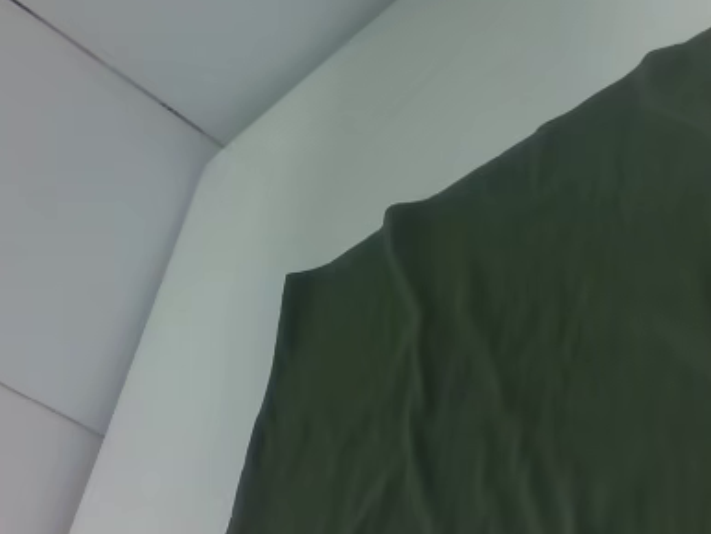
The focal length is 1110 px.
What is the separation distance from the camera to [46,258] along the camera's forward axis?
107.9cm

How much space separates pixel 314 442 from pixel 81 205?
511 mm

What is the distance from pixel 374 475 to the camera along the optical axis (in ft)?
2.080

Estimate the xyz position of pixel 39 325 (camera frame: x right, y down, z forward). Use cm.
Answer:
(-29.5, 5.4, 105.0)

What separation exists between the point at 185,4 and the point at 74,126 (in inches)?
6.81

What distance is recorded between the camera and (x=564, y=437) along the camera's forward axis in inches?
20.64

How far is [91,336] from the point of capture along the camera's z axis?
3.541 ft

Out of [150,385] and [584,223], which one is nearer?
[584,223]

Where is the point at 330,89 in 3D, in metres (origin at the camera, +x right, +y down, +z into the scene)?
(-0.024, -0.169, 1.059)

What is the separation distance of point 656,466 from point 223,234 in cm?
67.1

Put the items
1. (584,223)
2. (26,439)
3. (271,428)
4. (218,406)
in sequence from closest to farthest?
(584,223) → (271,428) → (218,406) → (26,439)

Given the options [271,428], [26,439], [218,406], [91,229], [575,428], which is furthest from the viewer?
[91,229]

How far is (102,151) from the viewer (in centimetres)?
116.2

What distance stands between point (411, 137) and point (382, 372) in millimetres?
232

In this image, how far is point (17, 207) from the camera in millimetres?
1079

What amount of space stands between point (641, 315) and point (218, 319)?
51.0cm

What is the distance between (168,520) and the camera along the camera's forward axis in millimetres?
828

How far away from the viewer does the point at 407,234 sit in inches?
30.04

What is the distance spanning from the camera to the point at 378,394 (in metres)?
0.678

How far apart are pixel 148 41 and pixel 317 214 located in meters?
0.351

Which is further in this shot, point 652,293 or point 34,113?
point 34,113

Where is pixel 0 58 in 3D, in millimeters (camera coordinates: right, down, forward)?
(-354, -209, 1123)

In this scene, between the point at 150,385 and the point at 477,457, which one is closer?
the point at 477,457
